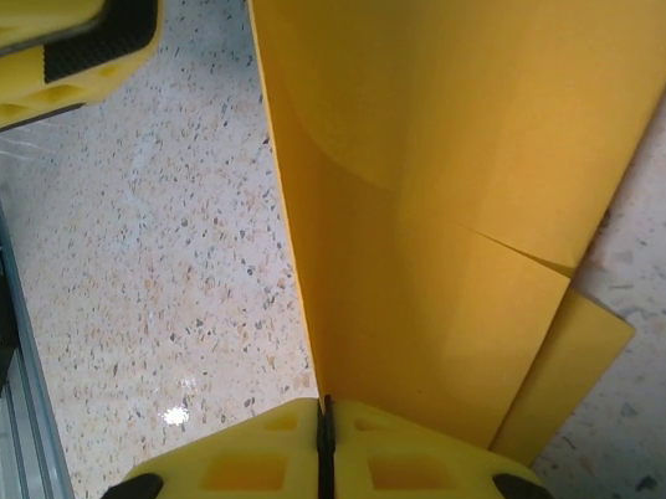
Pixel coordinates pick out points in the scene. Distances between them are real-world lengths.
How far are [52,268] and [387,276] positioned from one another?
250 millimetres

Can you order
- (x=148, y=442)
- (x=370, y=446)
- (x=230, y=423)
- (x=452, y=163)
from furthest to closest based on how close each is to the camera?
(x=148, y=442)
(x=230, y=423)
(x=452, y=163)
(x=370, y=446)

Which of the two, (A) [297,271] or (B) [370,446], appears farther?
(A) [297,271]

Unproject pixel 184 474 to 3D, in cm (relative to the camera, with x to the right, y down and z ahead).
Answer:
(-1.9, 2.9, 6.2)

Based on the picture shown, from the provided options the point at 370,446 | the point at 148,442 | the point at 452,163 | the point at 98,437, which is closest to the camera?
the point at 370,446

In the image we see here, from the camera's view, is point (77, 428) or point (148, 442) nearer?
point (148, 442)

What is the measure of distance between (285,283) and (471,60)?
0.226 feet

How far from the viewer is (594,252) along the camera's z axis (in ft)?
0.25

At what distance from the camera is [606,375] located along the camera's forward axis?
7.2 centimetres

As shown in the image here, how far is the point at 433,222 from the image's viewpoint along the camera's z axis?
0.09 meters

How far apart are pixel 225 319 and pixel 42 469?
176 millimetres

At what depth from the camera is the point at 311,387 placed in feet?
0.38

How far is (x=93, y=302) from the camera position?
0.728 ft

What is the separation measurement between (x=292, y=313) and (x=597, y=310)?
0.231 feet

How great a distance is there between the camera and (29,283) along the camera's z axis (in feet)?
1.02

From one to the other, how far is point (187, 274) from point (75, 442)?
4.51 inches

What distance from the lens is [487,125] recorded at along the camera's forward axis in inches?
3.39

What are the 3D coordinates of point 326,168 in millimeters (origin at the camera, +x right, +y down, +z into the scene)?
(-2, -18, 109)

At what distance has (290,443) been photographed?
0.232 feet

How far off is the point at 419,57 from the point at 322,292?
2.08 inches

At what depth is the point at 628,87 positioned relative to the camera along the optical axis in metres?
0.07

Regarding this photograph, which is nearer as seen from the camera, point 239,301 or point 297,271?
point 297,271

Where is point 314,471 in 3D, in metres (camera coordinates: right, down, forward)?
(-0.002, 0.029, 0.063)
